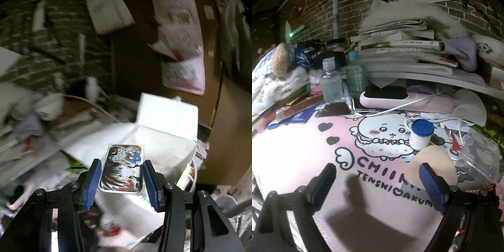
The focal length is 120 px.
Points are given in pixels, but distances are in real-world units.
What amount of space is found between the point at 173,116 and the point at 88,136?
0.197 meters

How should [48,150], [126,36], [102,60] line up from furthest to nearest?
1. [102,60]
2. [126,36]
3. [48,150]

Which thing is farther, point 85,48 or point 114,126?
point 85,48

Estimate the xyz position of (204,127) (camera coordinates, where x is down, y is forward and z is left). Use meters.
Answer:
(0.001, 0.417, -0.327)

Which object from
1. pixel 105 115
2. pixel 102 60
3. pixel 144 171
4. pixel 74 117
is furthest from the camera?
pixel 102 60

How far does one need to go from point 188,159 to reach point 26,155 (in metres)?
0.420

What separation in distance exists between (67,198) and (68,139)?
0.262 meters

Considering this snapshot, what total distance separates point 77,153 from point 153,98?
199mm

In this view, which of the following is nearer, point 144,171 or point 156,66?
point 144,171

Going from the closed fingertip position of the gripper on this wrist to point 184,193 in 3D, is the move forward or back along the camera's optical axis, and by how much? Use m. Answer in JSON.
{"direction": "back", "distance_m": 0.060}

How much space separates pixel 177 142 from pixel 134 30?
0.567 metres

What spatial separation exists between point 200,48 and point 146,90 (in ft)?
1.133

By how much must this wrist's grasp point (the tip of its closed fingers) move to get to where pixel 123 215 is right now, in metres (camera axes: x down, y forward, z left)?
(0.098, 0.020, -0.005)

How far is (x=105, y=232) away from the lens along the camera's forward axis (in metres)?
0.171

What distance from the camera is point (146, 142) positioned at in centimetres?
29.4

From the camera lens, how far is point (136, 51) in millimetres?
522

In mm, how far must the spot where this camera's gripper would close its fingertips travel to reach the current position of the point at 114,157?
16

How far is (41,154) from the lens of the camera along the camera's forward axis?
27.0 cm

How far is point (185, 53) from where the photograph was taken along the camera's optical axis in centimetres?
33.4

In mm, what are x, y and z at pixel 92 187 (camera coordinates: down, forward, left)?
(47, 79, 25)

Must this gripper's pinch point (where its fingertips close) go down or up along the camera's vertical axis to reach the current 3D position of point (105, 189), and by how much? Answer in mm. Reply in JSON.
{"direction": "down", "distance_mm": 22}

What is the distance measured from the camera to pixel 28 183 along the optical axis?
0.762 feet

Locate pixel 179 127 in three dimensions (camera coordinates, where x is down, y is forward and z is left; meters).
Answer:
(0.003, 0.237, -0.115)

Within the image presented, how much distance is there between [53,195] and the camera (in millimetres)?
63

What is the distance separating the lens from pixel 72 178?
1.016 feet

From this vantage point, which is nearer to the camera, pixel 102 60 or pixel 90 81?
pixel 90 81

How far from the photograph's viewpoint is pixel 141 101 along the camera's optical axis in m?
0.264
